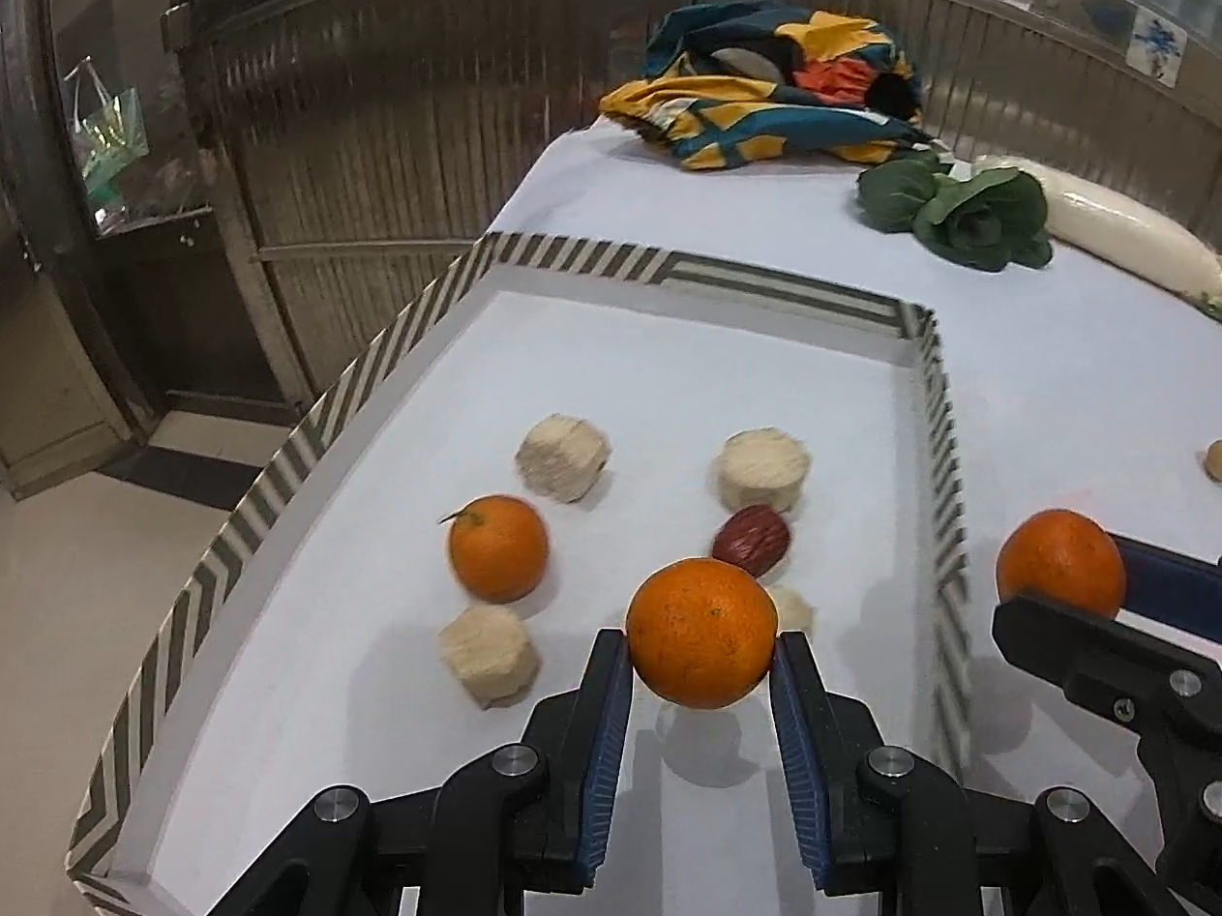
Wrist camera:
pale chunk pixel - (x=489, y=667)
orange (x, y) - (x=703, y=631)
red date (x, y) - (x=752, y=539)
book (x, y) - no book in this image
